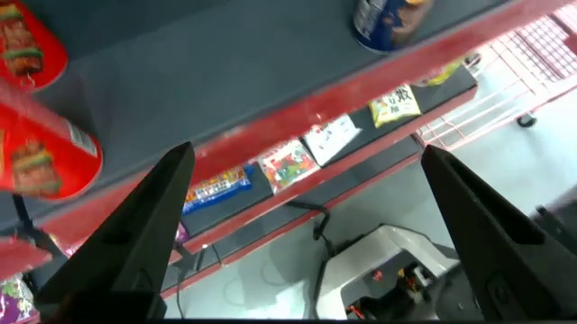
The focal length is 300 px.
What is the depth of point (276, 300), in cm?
108.2
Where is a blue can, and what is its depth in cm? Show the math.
Position in the image: (388, 19)
Opposite edges: (354, 26), (417, 26)
Apparent size = 417 - 354 = 63 px
Real size ~ 6.0 cm
Depth = focal length * real size / apparent size = 300 * 6.0 / 63 = 28.6 cm
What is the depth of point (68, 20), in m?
0.306
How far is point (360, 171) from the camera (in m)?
1.129
